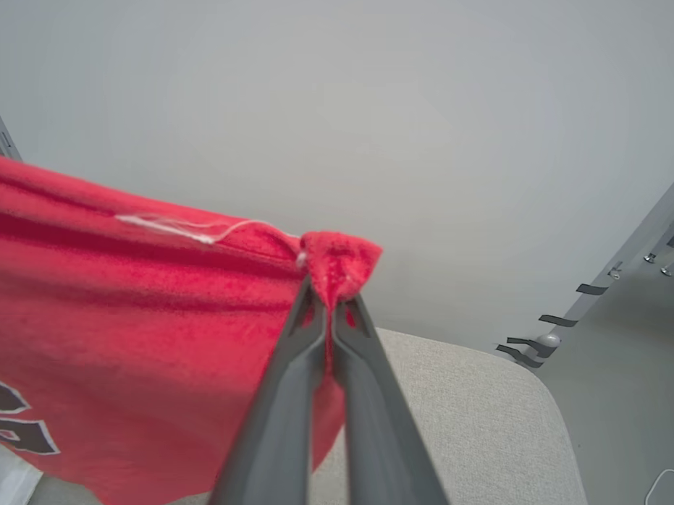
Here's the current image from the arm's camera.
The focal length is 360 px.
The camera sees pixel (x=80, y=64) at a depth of 0.548 m.
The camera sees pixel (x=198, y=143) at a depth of 0.603 m.
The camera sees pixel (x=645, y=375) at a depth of 1.062 m.
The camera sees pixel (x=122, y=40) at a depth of 0.506 m.
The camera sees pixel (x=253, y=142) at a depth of 0.580 m.
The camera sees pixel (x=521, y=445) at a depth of 0.435 m.
